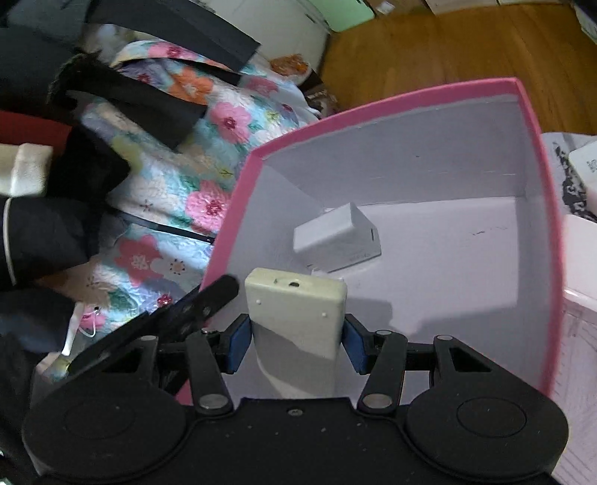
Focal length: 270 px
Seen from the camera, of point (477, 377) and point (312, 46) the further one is point (312, 46).
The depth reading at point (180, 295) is 754mm.
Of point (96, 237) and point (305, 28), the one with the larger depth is point (305, 28).
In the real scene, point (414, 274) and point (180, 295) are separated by 705mm, point to point.
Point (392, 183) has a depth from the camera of 201mm.
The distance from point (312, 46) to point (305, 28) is 167mm.
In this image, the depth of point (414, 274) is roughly 196mm.
